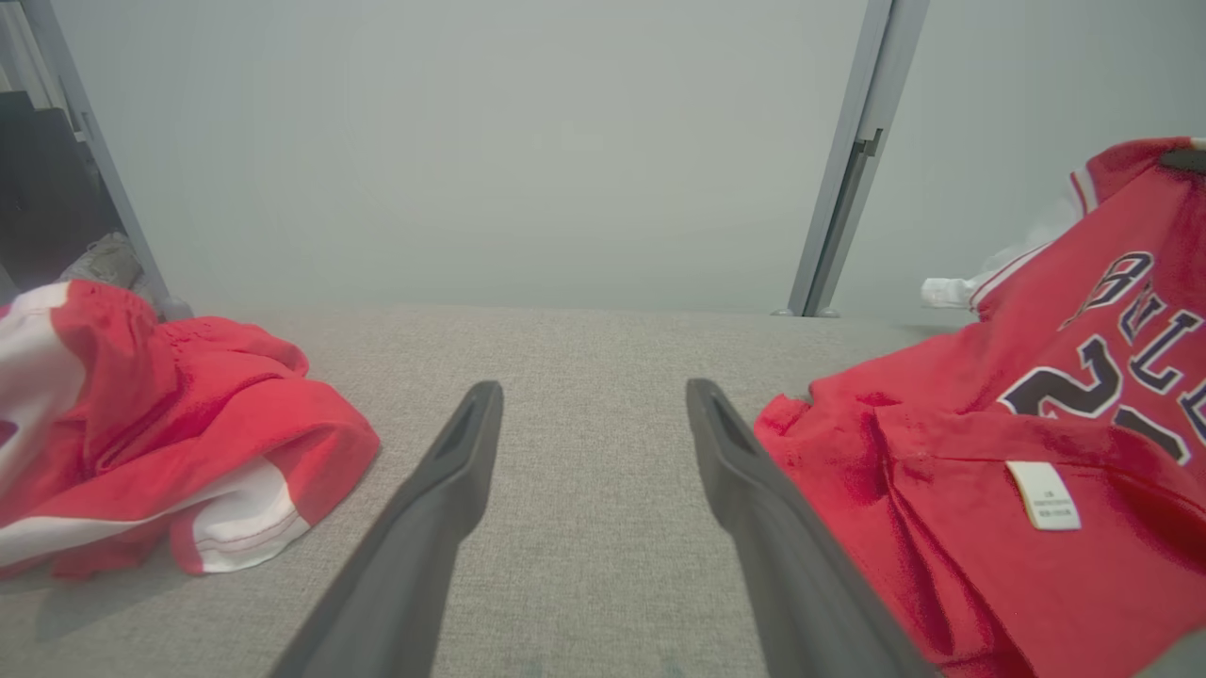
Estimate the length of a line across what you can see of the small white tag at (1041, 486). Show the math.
Physical size ≈ 3.1 cm
Opposite edges: (1031, 461), (1059, 529)
Size in pixels = √((1059 - 1031)² + (529 - 461)²) = 74 px
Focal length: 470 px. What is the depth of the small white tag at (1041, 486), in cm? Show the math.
Distance = focal length × physical size / size in pixels = 470 × 3.1 / 74 = 19.7 cm
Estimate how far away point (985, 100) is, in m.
0.580
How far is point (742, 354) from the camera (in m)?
0.354
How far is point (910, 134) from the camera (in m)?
0.606
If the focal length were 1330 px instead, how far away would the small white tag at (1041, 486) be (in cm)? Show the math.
Distance = focal length × physical size / size in pixels = 1330 × 3.1 / 74 = 55.7 cm
